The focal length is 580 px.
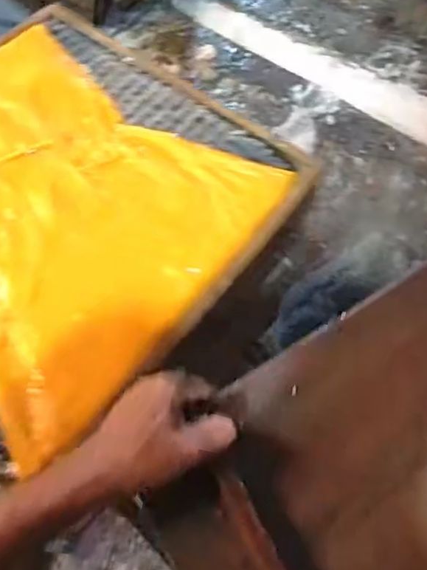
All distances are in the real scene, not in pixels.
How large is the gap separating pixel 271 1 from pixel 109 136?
1933 millimetres

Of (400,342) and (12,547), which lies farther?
(400,342)

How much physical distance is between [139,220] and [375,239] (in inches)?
52.04

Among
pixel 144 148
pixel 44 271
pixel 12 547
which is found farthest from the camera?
pixel 144 148

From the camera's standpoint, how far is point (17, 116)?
0.782 m

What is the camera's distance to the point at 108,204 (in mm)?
738

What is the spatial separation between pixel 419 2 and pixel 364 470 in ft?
7.611

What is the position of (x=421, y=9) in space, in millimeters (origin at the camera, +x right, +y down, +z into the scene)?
(900, -1184, 2335)

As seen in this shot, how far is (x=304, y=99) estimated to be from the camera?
2.117m

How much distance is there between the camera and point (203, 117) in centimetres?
81.6

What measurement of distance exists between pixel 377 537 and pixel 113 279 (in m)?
0.371

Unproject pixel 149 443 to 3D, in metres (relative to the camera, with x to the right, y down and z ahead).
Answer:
(-0.053, 0.119, 0.501)

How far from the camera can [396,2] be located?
234.8 centimetres

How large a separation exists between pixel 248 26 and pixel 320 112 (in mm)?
574

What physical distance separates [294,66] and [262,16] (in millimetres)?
296

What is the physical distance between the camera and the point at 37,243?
0.711 metres

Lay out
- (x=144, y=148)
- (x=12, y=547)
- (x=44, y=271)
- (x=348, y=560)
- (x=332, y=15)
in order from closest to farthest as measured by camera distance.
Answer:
(x=12, y=547) < (x=348, y=560) < (x=44, y=271) < (x=144, y=148) < (x=332, y=15)

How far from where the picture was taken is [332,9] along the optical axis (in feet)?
7.689

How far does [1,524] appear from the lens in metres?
0.466

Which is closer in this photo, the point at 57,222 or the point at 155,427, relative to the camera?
the point at 155,427

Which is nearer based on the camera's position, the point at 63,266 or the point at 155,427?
the point at 155,427

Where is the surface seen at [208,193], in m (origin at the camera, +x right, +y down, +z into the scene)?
(-0.007, -0.125, 0.754)

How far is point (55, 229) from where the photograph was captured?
2.359 feet
